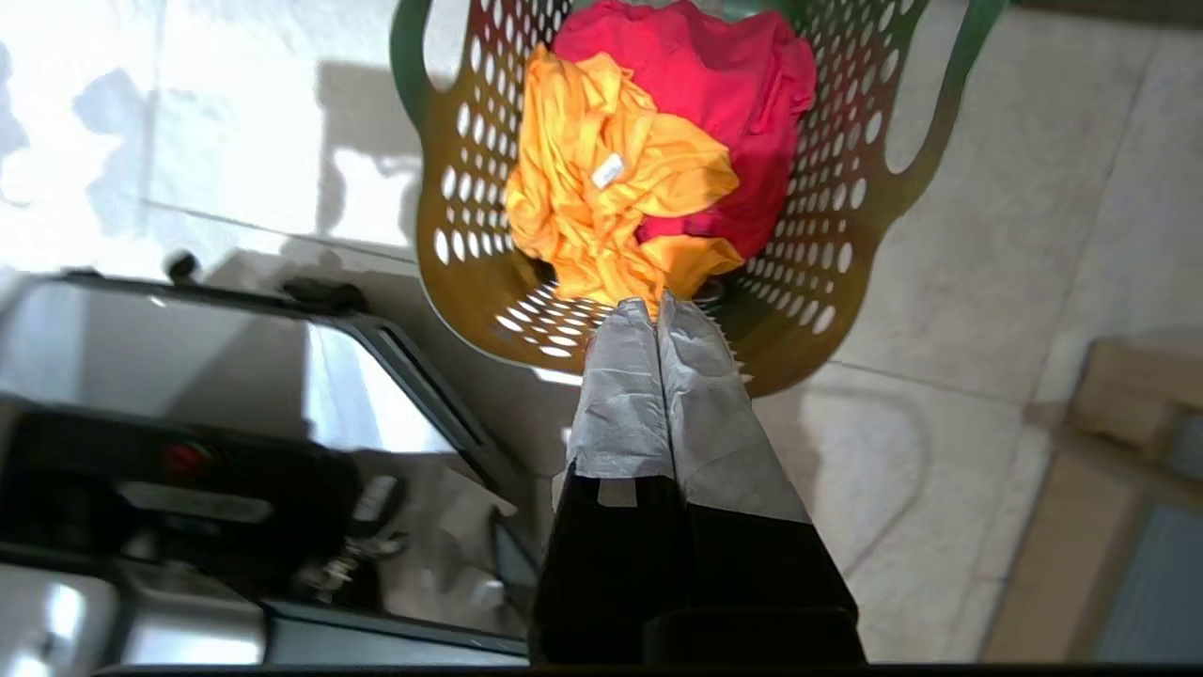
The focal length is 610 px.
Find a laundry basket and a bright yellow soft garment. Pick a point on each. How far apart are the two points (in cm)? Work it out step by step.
Laundry basket: at (787, 308), depth ≈ 45.7 cm
Bright yellow soft garment: at (595, 125), depth ≈ 45.5 cm
Offset across the image ≈ 20.1 cm
Depth offset = 45.7 - 45.5 = 0.2 cm
Total distance = sqrt(offset across the image^2 + depth offset^2) = sqrt(20.1^2 + 0.2^2) = 20.1 cm
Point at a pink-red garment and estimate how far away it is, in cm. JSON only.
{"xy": [725, 73], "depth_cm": 47.1}
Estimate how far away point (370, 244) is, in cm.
66.8
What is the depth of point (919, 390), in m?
0.639
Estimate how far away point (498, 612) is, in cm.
43.7
